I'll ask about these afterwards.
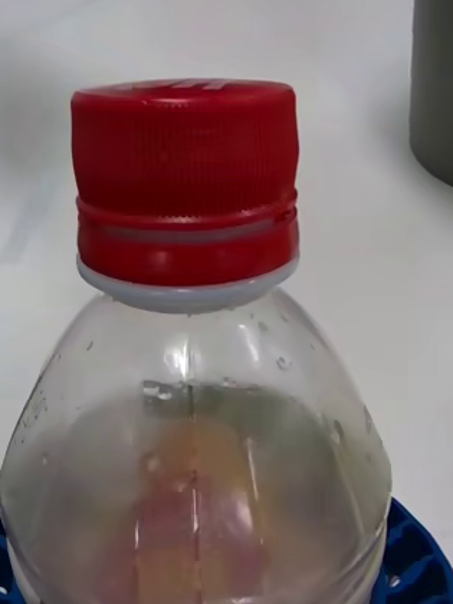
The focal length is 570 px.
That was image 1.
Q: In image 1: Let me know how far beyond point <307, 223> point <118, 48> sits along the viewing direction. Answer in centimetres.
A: 22.0 cm
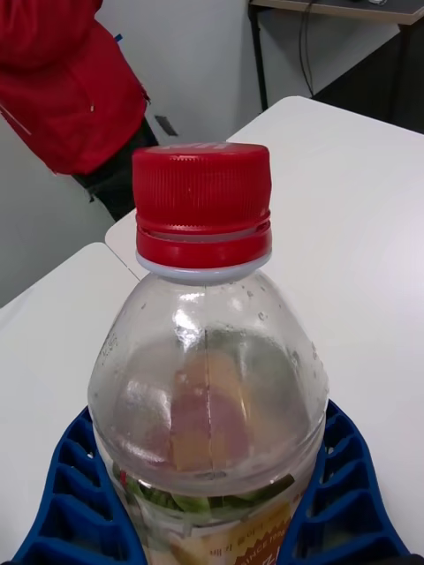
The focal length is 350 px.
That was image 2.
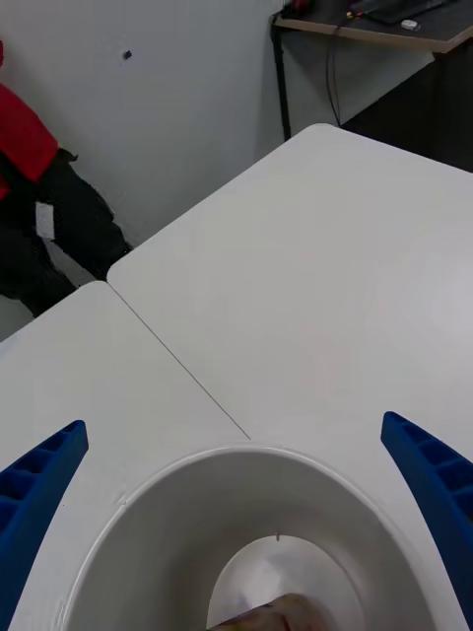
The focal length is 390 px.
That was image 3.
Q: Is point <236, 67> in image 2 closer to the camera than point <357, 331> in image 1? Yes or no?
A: no
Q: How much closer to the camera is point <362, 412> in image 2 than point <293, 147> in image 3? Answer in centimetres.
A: 42.1 cm
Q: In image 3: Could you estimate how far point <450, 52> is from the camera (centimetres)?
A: 117.8 cm
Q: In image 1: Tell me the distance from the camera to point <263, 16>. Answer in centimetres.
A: 65.8 cm
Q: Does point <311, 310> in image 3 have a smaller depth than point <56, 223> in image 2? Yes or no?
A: yes
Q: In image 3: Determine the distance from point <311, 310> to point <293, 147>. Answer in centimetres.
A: 45.7 cm
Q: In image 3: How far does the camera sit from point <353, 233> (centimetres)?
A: 65.9 cm
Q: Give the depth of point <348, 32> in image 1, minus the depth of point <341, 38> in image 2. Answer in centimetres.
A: -148.8 cm
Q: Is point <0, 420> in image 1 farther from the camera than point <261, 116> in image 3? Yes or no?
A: no
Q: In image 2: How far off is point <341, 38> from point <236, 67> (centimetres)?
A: 84.1 cm
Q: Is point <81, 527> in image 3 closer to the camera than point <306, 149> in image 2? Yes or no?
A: yes
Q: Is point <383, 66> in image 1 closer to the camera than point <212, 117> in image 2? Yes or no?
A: yes
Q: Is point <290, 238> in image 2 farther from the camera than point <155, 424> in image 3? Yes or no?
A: yes
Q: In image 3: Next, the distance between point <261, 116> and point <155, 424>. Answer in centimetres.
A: 178.8 cm
